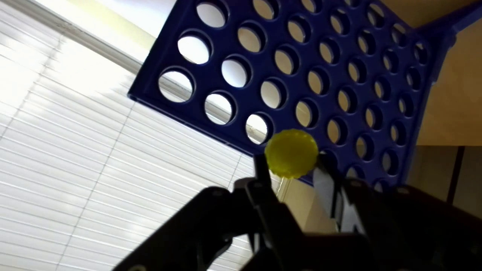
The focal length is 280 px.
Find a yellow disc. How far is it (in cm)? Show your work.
Pixel: (291, 153)
Edges: (266, 160), (317, 147)
Size in pixels = √((317 - 266)² + (160 - 147)²) = 53 px
Real size ≈ 3.0 cm
Depth = focal length × real size / size in pixels = 280 × 3.0 / 53 = 15.8 cm
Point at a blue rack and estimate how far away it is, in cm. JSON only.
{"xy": [296, 88], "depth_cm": 23.7}
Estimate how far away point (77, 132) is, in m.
0.633
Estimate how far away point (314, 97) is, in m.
0.242
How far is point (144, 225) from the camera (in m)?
0.698
